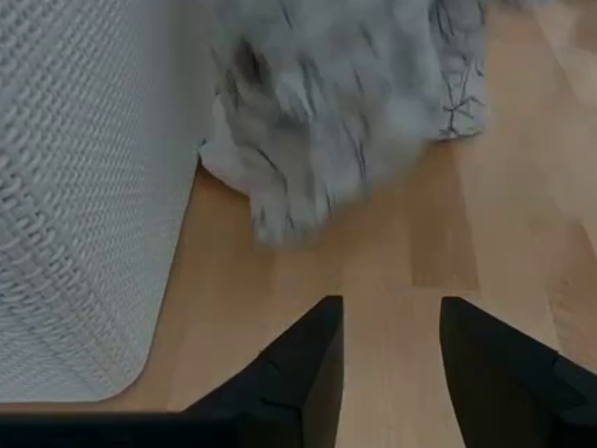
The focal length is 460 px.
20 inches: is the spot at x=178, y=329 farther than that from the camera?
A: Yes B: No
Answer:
B
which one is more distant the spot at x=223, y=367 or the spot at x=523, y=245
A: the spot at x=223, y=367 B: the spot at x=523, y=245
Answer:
B
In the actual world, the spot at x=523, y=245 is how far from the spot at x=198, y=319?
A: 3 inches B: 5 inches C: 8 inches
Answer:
C
